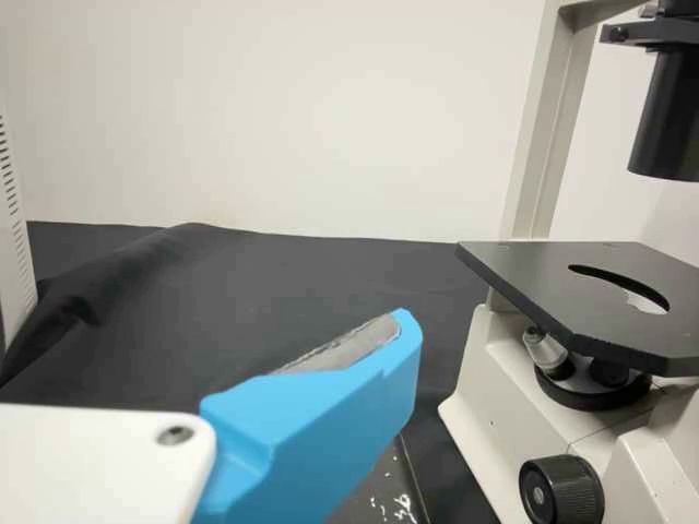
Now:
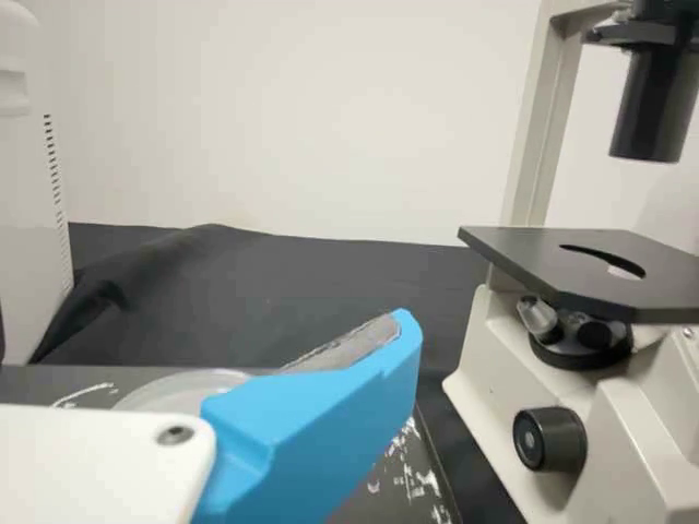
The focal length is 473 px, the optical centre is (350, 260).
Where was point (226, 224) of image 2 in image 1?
[208, 222]
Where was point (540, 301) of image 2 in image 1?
[549, 336]
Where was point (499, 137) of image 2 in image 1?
[493, 130]
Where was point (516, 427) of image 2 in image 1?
[522, 478]
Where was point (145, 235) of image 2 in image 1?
[123, 235]
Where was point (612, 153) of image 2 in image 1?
[631, 169]
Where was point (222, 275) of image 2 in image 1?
[202, 282]
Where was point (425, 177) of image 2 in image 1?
[416, 172]
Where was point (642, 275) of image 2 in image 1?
[665, 307]
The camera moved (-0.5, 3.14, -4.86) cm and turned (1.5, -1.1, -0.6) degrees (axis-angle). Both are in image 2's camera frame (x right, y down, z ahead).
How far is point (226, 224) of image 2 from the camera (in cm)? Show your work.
In image 1: (208, 222)
Lens distortion: small
Without the rotation = (208, 222) rotated by (-1.5, 1.1, 0.6) degrees = (218, 233)
Parallax in y = 233 - 224 = 9 px, too small to triangulate
Depth by eye ~ 132.3 cm
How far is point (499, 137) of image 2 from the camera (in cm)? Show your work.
In image 1: (493, 130)
Lens distortion: small
Without the rotation = (493, 130) rotated by (-1.5, 1.1, 0.6) degrees = (503, 144)
Parallax in y = 144 - 137 = 7 px, too small to triangulate
Depth by eye ~ 119.6 cm
